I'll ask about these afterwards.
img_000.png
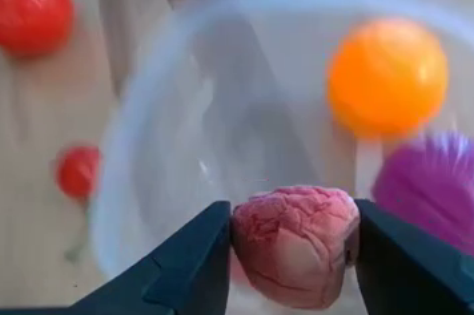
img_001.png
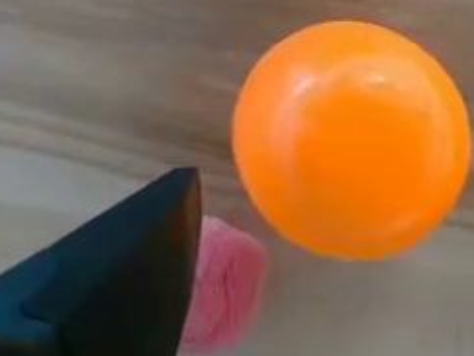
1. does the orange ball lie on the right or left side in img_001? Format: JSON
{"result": "right"}
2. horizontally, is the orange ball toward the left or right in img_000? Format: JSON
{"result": "right"}
